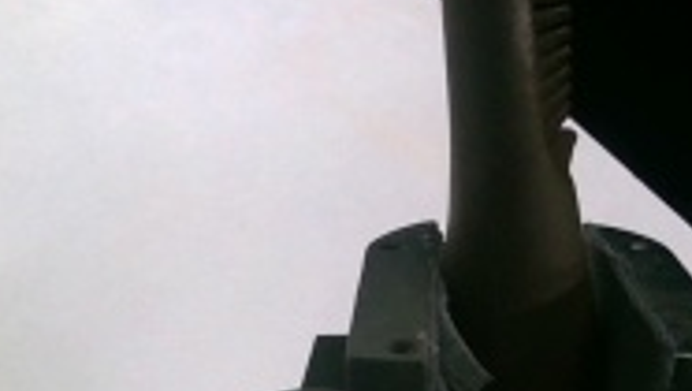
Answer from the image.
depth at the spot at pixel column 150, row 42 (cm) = 35.0
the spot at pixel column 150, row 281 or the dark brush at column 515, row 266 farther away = spot at pixel column 150, row 281
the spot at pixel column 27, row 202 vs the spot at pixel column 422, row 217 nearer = spot at pixel column 27, row 202
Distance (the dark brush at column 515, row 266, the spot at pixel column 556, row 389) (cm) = 1.5
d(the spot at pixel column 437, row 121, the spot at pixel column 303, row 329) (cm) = 16.2
